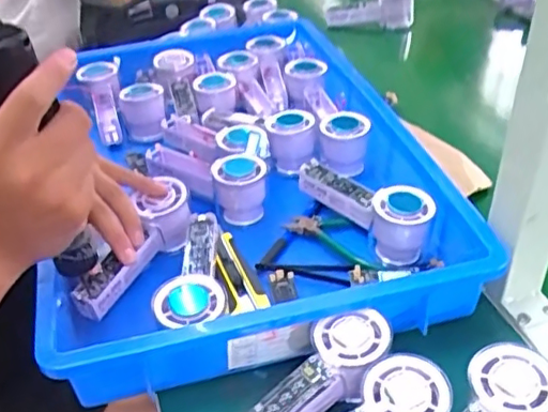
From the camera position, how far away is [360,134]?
0.695 metres

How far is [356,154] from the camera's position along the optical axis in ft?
2.324

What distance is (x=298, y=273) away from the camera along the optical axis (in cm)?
58.7

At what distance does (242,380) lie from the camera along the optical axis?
1.654 ft

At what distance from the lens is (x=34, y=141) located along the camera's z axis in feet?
1.279

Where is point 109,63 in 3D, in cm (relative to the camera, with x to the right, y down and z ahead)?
(-23.1, -20.1, 87.5)

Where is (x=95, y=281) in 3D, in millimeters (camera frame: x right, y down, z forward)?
(-158, 68, 553)

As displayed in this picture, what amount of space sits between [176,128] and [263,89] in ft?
0.527

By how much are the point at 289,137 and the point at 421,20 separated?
3.765 ft

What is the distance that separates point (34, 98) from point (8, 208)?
71mm

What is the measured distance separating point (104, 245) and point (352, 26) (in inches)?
27.81

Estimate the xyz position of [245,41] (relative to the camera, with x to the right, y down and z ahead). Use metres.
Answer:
(-0.042, -0.241, 0.913)

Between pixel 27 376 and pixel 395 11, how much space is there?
0.852 metres

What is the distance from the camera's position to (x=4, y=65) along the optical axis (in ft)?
1.205

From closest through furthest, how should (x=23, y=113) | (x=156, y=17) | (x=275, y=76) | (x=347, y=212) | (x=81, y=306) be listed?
(x=23, y=113)
(x=81, y=306)
(x=347, y=212)
(x=275, y=76)
(x=156, y=17)

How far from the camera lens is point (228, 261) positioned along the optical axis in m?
0.581

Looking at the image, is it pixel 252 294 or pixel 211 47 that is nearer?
pixel 252 294

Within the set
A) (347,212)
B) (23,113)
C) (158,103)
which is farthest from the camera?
(158,103)

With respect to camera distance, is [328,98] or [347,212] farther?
[328,98]

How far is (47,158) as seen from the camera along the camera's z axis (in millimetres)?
399

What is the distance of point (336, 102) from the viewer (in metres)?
0.758

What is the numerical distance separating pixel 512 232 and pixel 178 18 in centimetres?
72.5

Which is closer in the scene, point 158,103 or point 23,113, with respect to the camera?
point 23,113
